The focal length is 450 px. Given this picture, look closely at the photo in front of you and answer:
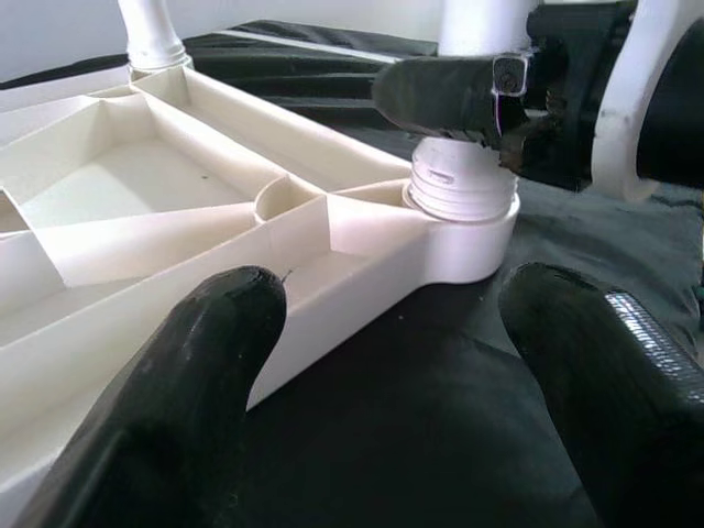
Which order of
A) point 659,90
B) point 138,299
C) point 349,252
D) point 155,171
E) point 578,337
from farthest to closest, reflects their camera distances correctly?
point 155,171 > point 349,252 > point 138,299 > point 659,90 > point 578,337

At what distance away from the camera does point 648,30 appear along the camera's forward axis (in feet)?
0.330

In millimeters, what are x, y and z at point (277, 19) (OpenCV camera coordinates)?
(-135, -414, 755)

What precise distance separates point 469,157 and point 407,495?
121 millimetres

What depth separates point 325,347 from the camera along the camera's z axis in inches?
7.00

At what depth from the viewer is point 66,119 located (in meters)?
0.287

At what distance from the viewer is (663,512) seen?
60 millimetres

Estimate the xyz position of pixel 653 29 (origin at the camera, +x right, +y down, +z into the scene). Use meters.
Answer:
(0.065, -0.052, 0.100)

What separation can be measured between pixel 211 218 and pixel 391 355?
99 mm

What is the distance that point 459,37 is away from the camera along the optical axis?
0.154m

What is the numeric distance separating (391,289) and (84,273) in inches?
5.57

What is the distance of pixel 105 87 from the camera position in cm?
34.2

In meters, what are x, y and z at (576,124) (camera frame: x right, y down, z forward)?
(0.056, -0.036, 0.116)

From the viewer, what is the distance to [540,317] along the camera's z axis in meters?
0.083

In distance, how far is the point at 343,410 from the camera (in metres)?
0.170

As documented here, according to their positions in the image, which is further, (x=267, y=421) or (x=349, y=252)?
(x=349, y=252)

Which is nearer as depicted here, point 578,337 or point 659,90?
point 578,337

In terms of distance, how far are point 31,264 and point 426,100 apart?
0.591 feet

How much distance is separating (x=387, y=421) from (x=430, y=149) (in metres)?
0.106

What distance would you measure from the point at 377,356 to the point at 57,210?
8.14 inches

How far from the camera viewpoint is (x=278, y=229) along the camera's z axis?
0.624 ft

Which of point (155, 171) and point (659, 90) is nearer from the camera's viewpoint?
point (659, 90)

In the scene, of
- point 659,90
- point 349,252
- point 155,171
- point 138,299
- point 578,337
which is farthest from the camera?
point 155,171
